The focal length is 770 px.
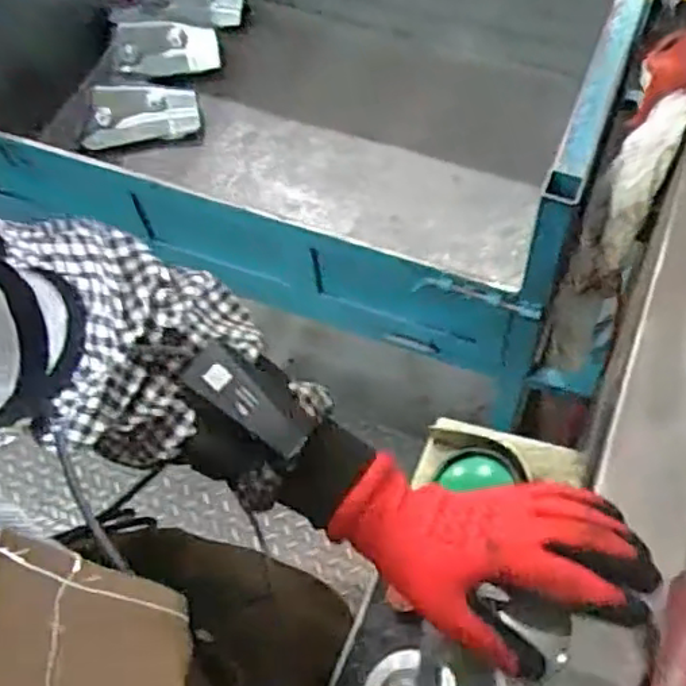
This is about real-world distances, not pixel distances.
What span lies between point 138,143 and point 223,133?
15.0cm

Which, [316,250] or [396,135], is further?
[396,135]

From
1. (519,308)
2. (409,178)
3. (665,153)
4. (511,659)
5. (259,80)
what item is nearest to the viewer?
(511,659)

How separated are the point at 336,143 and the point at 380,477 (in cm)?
99.8

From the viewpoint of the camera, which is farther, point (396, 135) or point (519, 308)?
point (396, 135)

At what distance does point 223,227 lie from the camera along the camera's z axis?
1089 millimetres

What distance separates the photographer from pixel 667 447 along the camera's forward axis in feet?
1.950

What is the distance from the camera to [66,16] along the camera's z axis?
1.418 m

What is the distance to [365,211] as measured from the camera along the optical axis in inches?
52.48

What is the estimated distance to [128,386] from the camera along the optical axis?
0.418m

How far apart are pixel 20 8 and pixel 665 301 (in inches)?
50.56

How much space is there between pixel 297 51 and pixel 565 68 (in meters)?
0.502

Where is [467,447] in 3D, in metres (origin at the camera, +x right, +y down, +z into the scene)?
(0.105, 0.087, 0.630)

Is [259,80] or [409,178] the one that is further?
[259,80]

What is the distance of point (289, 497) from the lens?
18.14 inches

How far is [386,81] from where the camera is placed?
1401 mm

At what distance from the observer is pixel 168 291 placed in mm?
419

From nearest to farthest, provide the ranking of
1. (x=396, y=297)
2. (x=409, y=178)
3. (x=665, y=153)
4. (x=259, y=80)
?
(x=665, y=153)
(x=396, y=297)
(x=409, y=178)
(x=259, y=80)

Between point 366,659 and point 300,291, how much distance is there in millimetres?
670

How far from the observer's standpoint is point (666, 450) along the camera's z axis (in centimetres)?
59.5

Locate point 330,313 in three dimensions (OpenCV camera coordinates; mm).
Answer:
(-17, -45, 1187)

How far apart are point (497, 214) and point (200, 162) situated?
0.522m

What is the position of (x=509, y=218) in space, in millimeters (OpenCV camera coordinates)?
(279, -208, 1259)
